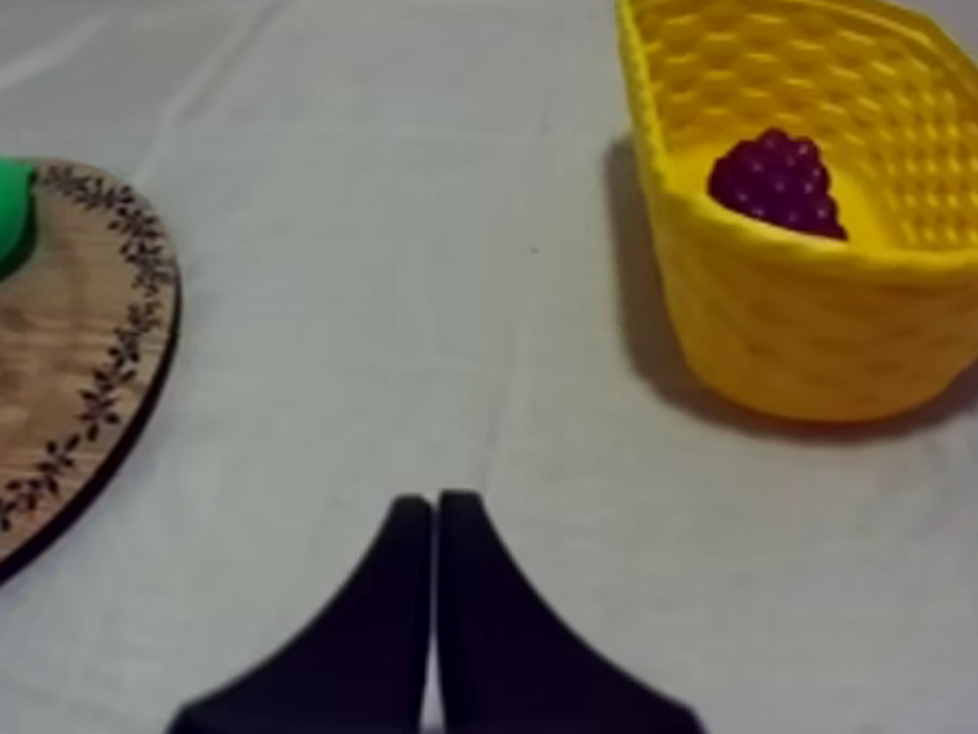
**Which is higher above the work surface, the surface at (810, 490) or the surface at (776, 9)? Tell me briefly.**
The surface at (776, 9) is higher.

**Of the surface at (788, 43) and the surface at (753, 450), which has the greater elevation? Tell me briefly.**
The surface at (788, 43) is higher.

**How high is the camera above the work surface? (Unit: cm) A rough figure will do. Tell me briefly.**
It's 26 centimeters up.

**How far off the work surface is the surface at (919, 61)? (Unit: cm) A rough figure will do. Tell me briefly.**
Its height is 8 centimeters.

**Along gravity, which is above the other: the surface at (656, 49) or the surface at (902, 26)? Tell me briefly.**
It's the surface at (902, 26).

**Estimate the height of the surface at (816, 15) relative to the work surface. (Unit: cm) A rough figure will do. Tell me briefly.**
It's 9 centimeters up.

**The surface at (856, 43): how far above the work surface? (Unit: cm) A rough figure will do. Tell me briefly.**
Its height is 8 centimeters.

